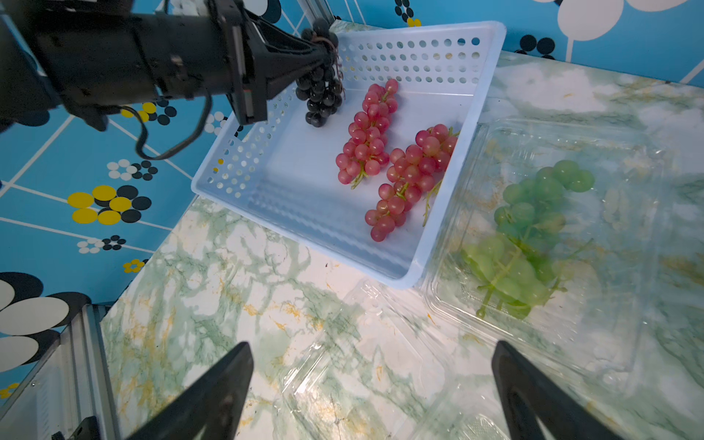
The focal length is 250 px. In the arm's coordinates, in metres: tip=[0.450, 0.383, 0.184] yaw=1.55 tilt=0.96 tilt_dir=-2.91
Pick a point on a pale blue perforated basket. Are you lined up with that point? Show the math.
Pale blue perforated basket: at (400, 57)
Where the gripper would land, going straight down: (424, 348)
Gap right in the image ≈ 0.009 m, after correcting for the viewing angle (in raw pixels, the point is left of the landing spot)
Gap up in the image ≈ 0.308 m
Image right, in the arm's axes = (cos(yaw), sin(yaw)) = (cos(1.55), sin(1.55)) = (0.021, 1.000)
Image up, in the arm's axes = (-sin(yaw), cos(yaw)) = (-1.000, 0.021)
Move = gap right · image right + gap up · image up = 0.009 · (0.021, 1.000) + 0.308 · (-1.000, 0.021) = (-0.308, 0.015) m
Goal = tip + move = (0.450, 0.383) + (-0.308, 0.015) = (0.142, 0.398) m
Distance to move = √((-0.308)² + 0.015²) = 0.308 m
Lined up (within 0.02 m)? 0.308 ≥ 0.02, so no
